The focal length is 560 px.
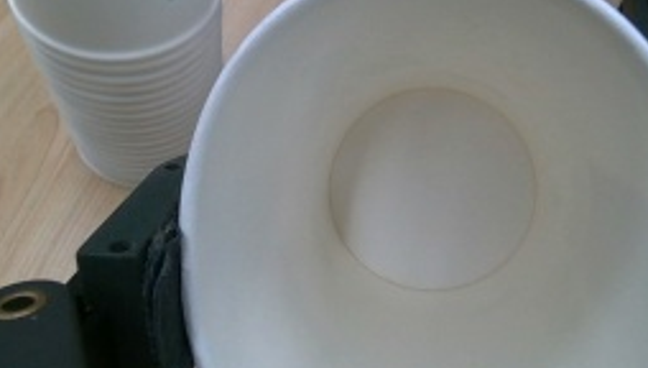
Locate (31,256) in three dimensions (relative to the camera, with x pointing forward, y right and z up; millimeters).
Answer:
(247, -127, -32)

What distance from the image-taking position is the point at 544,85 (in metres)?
0.089

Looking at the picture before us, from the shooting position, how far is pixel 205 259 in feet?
0.265

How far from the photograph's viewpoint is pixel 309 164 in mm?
111

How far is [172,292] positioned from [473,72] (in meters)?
0.063

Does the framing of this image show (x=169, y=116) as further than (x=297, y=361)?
Yes

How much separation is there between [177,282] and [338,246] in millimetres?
57

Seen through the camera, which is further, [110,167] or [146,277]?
[110,167]

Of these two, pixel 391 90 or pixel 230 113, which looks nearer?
pixel 230 113

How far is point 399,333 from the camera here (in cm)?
10.8

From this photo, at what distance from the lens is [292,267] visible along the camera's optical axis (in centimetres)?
10.2

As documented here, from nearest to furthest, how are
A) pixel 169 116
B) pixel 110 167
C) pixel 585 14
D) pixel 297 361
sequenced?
pixel 585 14 < pixel 297 361 < pixel 169 116 < pixel 110 167

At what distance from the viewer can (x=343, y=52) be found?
0.288 ft

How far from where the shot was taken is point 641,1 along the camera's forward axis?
0.549ft

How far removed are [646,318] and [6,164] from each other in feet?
0.894

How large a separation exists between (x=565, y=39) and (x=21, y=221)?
0.248 m

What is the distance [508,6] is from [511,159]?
46 millimetres

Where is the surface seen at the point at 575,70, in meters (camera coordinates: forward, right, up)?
(0.080, 0.037, 0.017)

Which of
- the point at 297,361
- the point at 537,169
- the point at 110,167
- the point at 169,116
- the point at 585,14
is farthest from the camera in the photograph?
the point at 110,167

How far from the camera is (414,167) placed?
0.123m

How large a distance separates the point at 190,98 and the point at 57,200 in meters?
0.087

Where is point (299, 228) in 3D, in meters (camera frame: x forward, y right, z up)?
(0.110, -0.005, -0.009)

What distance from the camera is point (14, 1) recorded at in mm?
186
